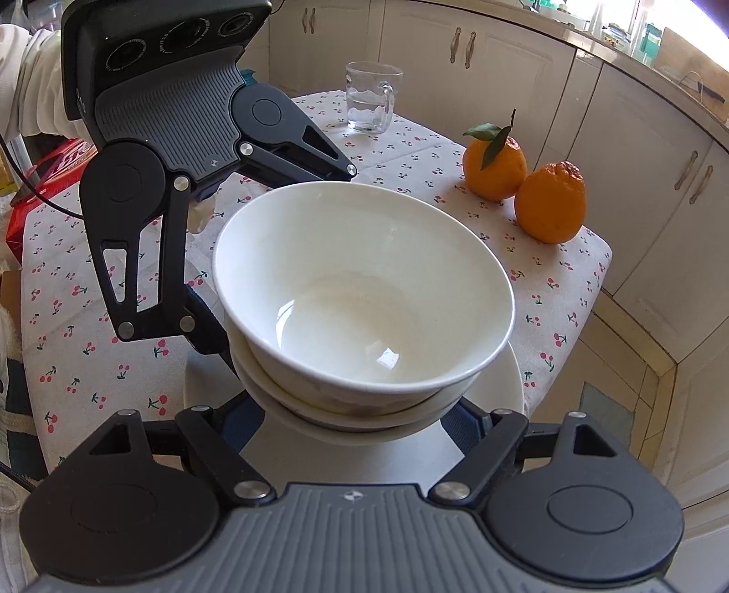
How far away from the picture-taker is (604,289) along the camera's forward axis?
0.94 m

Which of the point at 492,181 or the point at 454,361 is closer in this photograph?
the point at 454,361

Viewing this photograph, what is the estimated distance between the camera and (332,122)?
0.45m

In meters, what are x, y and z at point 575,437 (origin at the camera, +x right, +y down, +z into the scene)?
(0.059, 0.033, 0.072)

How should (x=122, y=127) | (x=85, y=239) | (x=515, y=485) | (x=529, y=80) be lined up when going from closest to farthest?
(x=515, y=485) < (x=122, y=127) < (x=85, y=239) < (x=529, y=80)

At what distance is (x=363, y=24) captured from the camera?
1018 mm

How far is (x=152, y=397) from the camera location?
0.19m

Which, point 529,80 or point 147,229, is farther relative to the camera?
point 529,80

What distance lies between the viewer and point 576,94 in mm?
669

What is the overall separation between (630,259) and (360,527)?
3.874ft

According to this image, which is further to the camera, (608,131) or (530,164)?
(530,164)

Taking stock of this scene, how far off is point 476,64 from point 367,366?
3.866 feet

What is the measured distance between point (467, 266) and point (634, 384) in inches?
46.30

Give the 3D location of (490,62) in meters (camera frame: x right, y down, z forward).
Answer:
(0.441, -0.808, 0.806)

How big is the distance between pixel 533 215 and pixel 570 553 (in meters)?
0.34

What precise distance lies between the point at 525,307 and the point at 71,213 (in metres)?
0.51

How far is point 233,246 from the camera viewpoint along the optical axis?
0.11 m

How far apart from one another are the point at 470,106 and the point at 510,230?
0.92 meters

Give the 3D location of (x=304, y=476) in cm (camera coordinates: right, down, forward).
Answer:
(-2.6, 8.5, 16.1)

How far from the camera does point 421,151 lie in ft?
1.36

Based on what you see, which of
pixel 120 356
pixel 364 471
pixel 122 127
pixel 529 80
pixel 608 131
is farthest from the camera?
pixel 529 80

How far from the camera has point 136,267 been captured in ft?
0.39

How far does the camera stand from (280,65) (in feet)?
4.92
